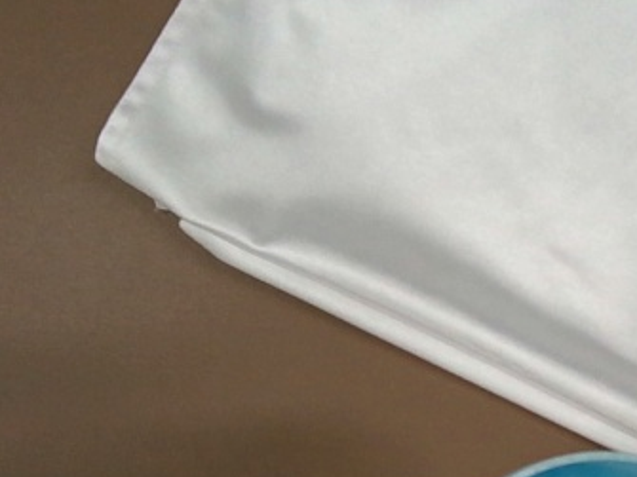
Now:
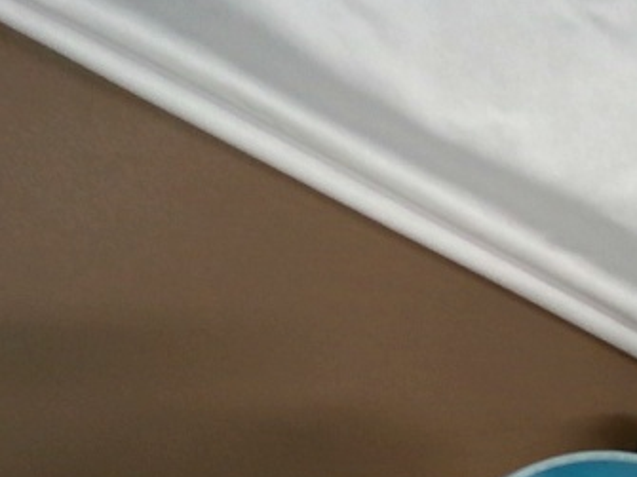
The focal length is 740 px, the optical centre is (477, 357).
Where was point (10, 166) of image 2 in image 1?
[257, 391]
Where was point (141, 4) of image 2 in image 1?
[386, 263]
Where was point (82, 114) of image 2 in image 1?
[321, 347]
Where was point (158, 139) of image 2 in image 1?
[387, 366]
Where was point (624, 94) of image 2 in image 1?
out of view
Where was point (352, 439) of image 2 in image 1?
out of view
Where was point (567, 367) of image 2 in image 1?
out of view
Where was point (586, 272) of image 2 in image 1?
out of view
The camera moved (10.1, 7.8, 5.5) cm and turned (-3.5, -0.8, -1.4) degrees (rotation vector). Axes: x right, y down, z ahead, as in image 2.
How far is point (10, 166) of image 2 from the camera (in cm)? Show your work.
Match in image 1: (257, 391)
Lens distortion: small
Corrected for the turn = (257, 391) rotated by (3.5, 0.8, 1.4) degrees = (268, 340)
Parallax in x = 268 - 10 = 258 px
Pixels from centre = 268 - 477 = -209 px
Depth = (focal length * move right - pixels from centre * move ahead) / parallax = (740 * 10.1 - (-209) * 5.5) / 258 = (7474 - (-1149.5)) / 258 = 8623.5 / 258 = 33.4 cm
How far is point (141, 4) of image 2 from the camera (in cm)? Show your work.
Match in image 1: (386, 263)
Lens distortion: small
Corrected for the turn = (386, 263) rotated by (3.5, 0.8, 1.4) degrees = (399, 215)
Parallax in x = 399 - 141 = 258 px
Pixels from centre = 399 - 477 = -78 px
Depth = (focal length * move right - pixels from centre * move ahead) / parallax = (740 * 10.1 - (-78) * 5.5) / 258 = (7474 - (-429)) / 258 = 7903 / 258 = 30.6 cm
